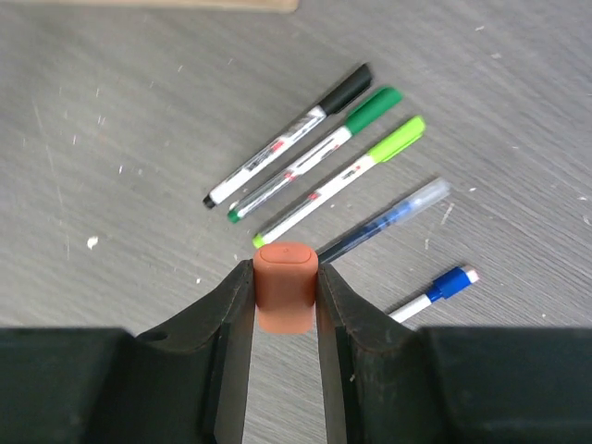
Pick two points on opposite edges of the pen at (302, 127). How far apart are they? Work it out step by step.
Physical span: about 14.0 cm
Edge pixels: (207, 208), (370, 71)
Span in the image = sqrt((370 - 207)^2 + (208 - 71)^2) = 213 px
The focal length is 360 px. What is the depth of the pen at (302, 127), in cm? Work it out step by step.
Depth = focal length * physical span / span in the image = 360 * 14.0 / 213 = 23.7 cm
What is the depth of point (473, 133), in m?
0.25
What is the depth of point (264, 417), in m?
0.30
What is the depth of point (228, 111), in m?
0.24
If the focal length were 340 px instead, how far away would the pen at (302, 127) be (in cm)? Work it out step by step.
Depth = focal length * physical span / span in the image = 340 * 14.0 / 213 = 22.3 cm
